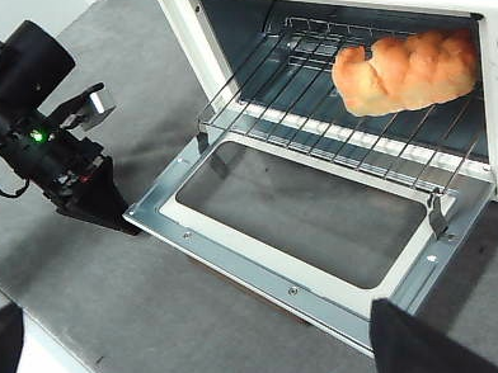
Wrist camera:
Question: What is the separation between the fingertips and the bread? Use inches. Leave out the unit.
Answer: 14.3

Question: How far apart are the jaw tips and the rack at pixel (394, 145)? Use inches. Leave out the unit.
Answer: 15.9

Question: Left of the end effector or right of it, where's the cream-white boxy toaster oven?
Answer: right

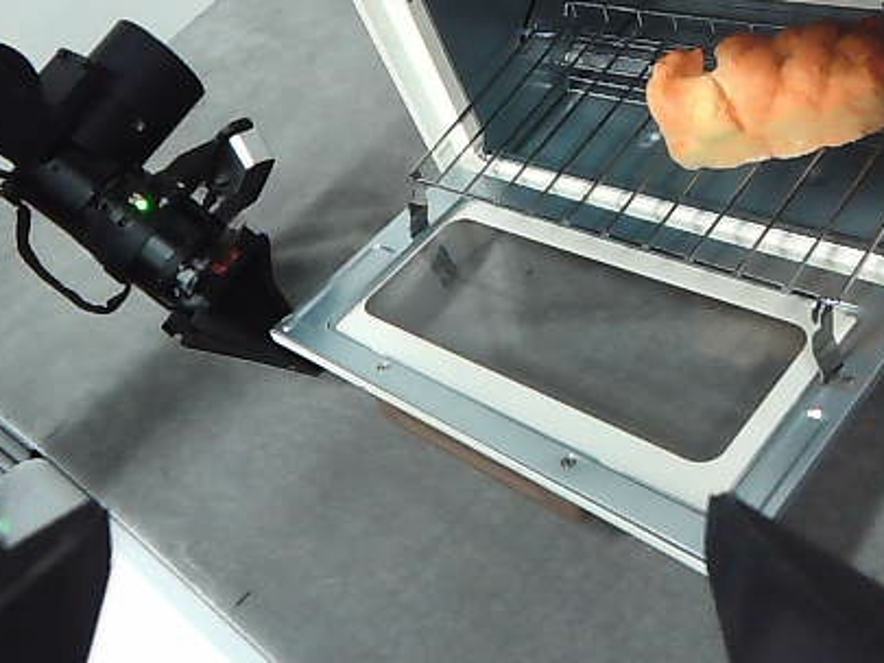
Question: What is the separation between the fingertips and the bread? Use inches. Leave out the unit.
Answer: 14.3

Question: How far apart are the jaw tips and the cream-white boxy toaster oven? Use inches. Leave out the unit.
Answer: 16.7

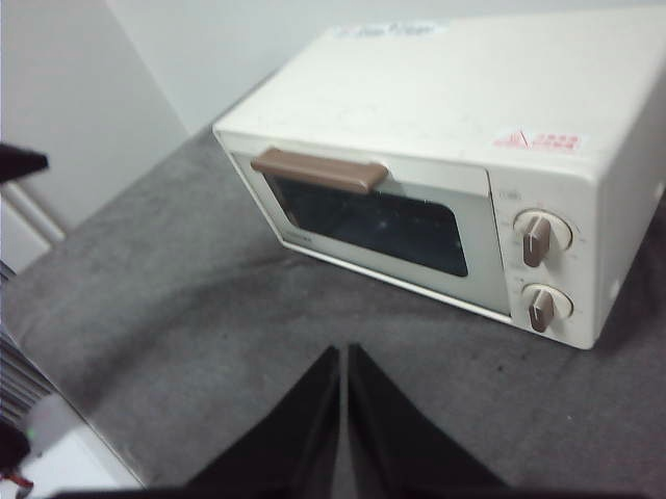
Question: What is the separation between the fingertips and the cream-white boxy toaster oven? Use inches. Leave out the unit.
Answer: 8.4

